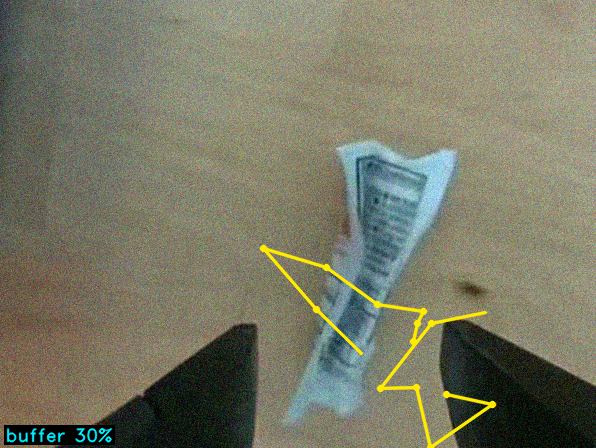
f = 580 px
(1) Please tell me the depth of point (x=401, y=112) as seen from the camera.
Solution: 11.3 cm
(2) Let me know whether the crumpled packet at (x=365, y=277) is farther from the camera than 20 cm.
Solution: no
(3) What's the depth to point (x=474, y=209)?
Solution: 11.7 cm
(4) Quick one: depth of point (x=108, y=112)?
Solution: 11.7 cm
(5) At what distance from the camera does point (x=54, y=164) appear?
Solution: 12.1 cm
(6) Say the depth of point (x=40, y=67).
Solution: 11.6 cm
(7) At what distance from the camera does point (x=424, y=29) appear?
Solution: 10.9 cm
